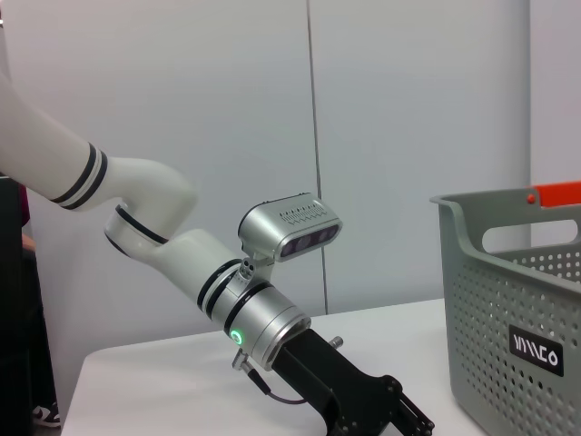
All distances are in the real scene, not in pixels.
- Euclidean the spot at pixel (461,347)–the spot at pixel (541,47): 537 millimetres.
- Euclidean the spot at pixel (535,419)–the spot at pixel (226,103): 566 millimetres.
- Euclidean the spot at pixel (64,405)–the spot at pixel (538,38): 857 millimetres.
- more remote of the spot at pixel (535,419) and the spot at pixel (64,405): The spot at pixel (64,405).
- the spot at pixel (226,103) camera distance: 781 millimetres.
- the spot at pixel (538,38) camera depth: 816 millimetres.
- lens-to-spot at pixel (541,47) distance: 815 millimetres.
